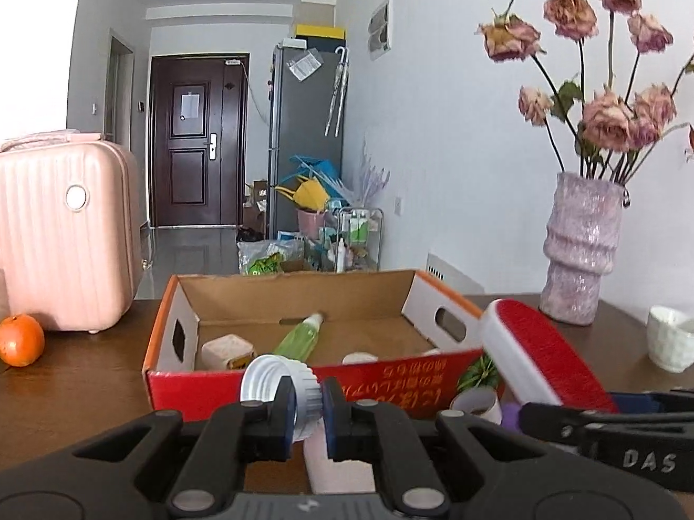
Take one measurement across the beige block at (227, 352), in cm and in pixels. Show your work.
Physical span ≈ 5.9 cm
Edge pixels: (199, 362), (253, 344)
Span in pixels = √((253 − 199)² + (362 − 344)²) = 57 px
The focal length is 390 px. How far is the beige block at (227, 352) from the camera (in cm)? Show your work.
Depth = focal length × physical span / span in pixels = 390 × 5.9 / 57 = 40.4 cm
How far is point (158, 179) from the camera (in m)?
4.373
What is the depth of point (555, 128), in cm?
79.7
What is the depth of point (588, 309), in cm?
53.5
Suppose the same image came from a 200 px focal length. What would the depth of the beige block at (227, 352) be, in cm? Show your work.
Depth = focal length × physical span / span in pixels = 200 × 5.9 / 57 = 20.7 cm
